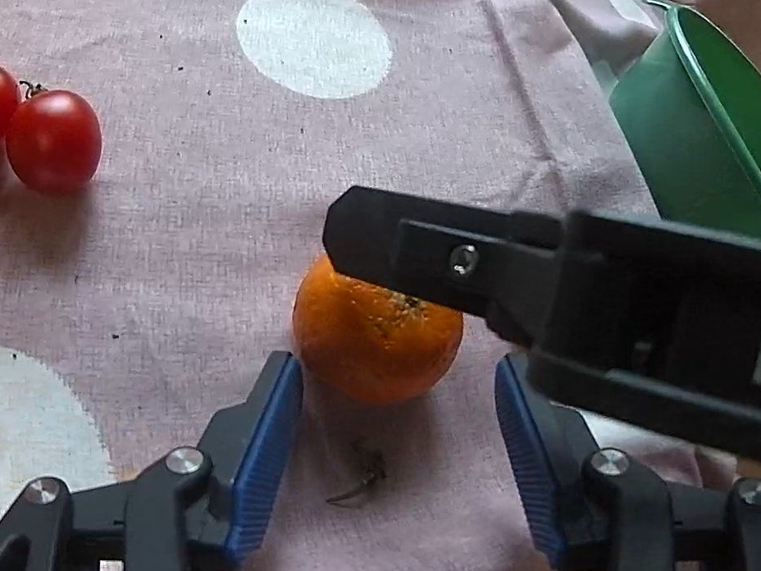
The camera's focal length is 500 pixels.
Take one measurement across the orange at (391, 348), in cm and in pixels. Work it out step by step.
True span ≈ 4.0 cm
Edge pixels: (293, 307), (446, 372)
Apparent span = √((446 - 293)² + (372 - 307)²) = 166 px
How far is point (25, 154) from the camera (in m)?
0.101
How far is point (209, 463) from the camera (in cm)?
7.7
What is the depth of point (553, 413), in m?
0.093
